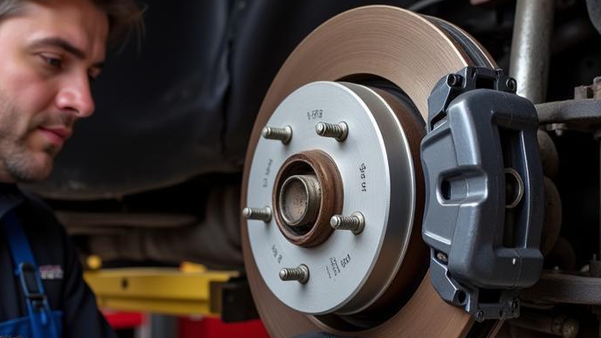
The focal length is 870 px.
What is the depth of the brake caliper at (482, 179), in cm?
49.4
